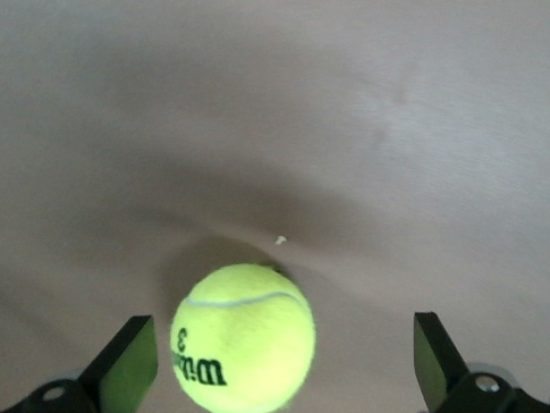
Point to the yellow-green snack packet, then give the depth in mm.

I can't tell, because I don't see any yellow-green snack packet.

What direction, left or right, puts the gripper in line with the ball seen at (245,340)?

The answer is left.

